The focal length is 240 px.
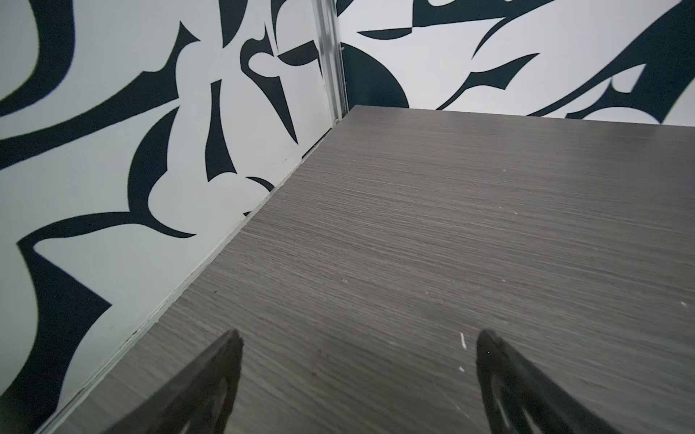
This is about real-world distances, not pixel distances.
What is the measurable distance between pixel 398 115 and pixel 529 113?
0.23m

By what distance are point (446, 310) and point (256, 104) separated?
1.152 feet

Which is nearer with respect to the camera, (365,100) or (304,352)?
(304,352)

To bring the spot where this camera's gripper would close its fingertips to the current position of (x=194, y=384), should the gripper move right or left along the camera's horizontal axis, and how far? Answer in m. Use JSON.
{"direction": "left", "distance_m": 0.046}

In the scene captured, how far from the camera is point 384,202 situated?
292 millimetres

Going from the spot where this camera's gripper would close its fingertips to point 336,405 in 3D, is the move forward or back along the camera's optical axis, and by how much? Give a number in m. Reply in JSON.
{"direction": "forward", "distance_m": 0.063}

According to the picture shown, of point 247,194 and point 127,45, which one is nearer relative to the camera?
point 127,45

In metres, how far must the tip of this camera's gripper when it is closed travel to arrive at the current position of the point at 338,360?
0.10

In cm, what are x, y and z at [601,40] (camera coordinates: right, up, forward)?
(35.1, 22.4, 34.6)

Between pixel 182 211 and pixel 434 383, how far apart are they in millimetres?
306

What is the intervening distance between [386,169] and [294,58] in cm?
24.9

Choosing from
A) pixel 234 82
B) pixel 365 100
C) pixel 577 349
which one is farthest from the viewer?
pixel 365 100

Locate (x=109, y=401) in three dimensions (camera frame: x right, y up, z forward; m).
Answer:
(-0.176, -0.129, 0.173)

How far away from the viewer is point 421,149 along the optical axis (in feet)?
1.21

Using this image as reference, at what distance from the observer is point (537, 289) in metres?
0.20

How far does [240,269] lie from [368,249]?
5.13 inches

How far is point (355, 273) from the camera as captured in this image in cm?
22.6

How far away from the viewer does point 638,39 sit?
33.1cm

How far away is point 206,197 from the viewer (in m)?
0.31

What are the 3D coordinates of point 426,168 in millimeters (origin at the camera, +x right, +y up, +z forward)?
(97, 49, 331)

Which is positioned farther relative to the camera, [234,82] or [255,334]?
[234,82]

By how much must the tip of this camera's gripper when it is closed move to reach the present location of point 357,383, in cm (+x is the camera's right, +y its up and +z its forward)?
(0.2, -6.1, 7.0)

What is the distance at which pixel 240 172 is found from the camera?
355mm

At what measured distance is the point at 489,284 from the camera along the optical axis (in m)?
0.20

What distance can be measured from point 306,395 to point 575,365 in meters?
0.18

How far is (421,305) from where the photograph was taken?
19.7 cm

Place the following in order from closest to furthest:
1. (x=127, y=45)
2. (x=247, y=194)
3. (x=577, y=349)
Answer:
(x=577, y=349)
(x=127, y=45)
(x=247, y=194)
